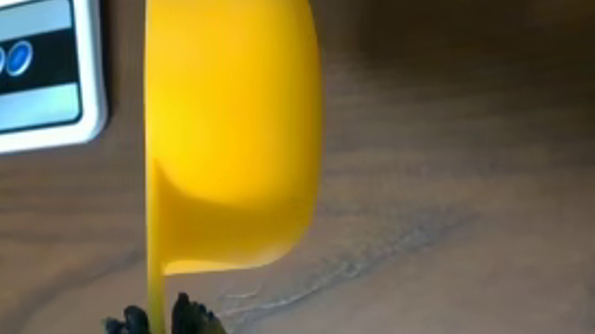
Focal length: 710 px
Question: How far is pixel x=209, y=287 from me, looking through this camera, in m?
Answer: 0.270

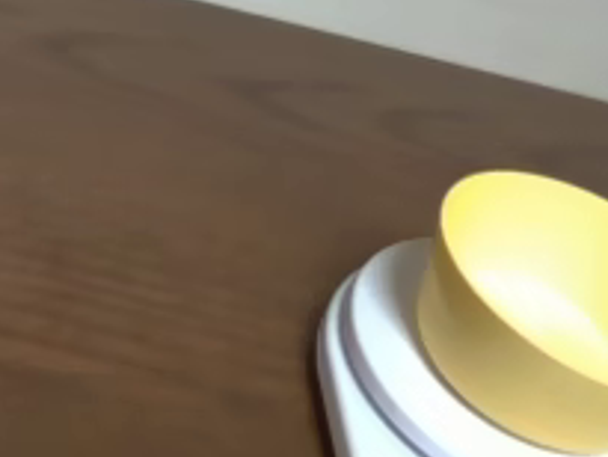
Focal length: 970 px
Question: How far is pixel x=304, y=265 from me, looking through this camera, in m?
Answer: 0.445

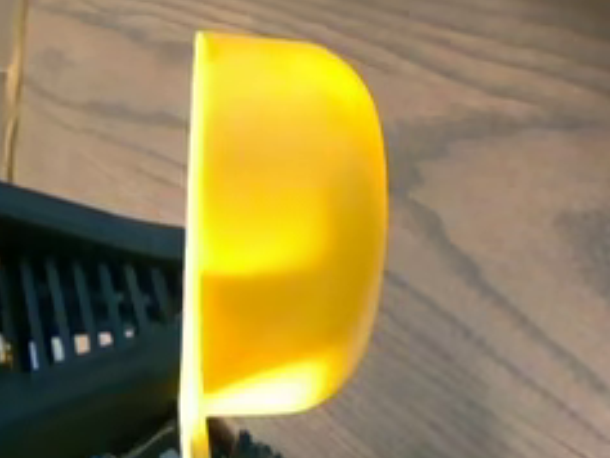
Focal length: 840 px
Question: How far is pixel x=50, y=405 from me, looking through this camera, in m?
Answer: 0.123

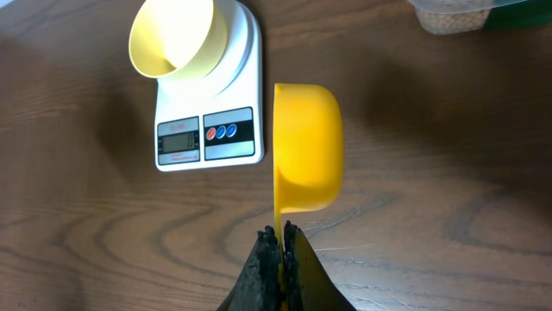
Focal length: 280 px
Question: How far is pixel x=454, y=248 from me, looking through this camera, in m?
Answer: 0.226

